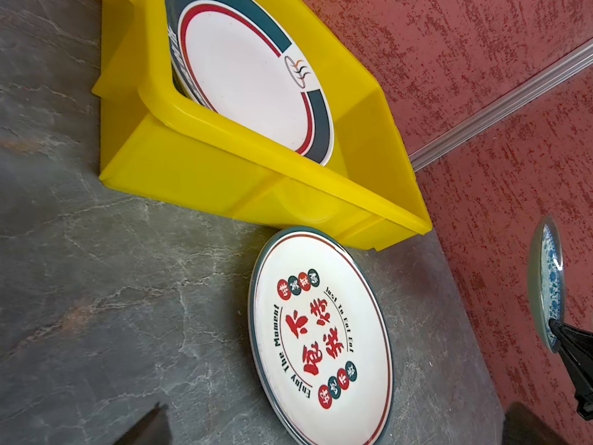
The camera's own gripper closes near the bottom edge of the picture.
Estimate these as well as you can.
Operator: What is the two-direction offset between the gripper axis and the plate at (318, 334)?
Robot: To center the plate at (318, 334) on the tool axis, the gripper moves 15 mm left and 143 mm down.
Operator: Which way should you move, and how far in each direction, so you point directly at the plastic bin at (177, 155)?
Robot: To face the plastic bin at (177, 155) head-on, the hand should translate 95 mm left and 33 mm up.
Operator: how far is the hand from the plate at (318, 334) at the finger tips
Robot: The plate at (318, 334) sits 239 mm from the gripper's fingertips.
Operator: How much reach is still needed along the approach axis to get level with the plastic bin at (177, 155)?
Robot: In the gripper's forward direction, the gap from the tips to the plastic bin at (177, 155) measures 144 mm.
